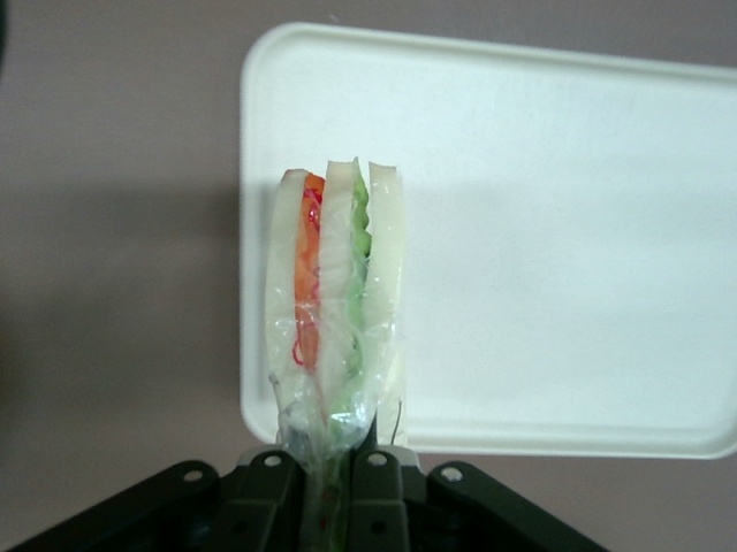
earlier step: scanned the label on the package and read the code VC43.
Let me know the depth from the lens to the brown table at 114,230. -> 27.6 cm.
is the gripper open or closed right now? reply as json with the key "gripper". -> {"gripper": "closed"}
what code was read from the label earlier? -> the code was VC43
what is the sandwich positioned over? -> the sandwich is over the left side of the white tray.
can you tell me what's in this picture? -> a black gripper holds a plastic-wrapped sandwich with red and green fillings over a white tray on a grayish-brown surface.
